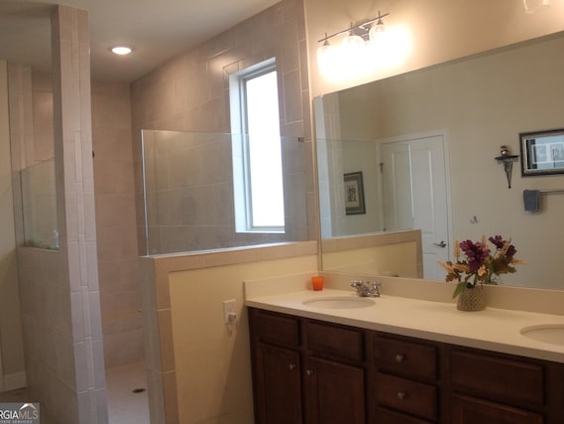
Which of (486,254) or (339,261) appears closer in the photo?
(486,254)

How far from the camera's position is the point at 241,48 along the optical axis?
356cm

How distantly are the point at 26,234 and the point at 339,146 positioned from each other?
281 cm

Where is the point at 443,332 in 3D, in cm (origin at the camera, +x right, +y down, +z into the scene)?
(59, 44, 181)

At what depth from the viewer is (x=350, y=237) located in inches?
113

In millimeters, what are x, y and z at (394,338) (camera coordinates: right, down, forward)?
(449, 504, 1994)

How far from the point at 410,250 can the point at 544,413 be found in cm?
107

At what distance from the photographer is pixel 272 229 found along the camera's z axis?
3151 millimetres

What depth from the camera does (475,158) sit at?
2.22 meters

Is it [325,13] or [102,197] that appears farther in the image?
[102,197]

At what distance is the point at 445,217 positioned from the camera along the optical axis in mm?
2350

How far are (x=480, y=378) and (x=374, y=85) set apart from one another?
1.59 meters

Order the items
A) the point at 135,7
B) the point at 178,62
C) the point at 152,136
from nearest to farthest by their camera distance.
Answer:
the point at 152,136, the point at 135,7, the point at 178,62

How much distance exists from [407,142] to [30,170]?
2.99 metres

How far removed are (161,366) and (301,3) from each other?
2.20m

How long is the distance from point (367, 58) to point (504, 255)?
1.29m

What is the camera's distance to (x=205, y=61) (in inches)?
155

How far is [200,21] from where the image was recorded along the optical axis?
346 cm

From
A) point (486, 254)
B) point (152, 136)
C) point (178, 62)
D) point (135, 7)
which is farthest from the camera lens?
point (178, 62)

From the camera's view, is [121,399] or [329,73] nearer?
[329,73]

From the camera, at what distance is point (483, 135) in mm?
2197

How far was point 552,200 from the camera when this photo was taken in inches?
77.4

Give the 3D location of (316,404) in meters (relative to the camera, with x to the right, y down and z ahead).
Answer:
(0.16, 0.91, 2.35)
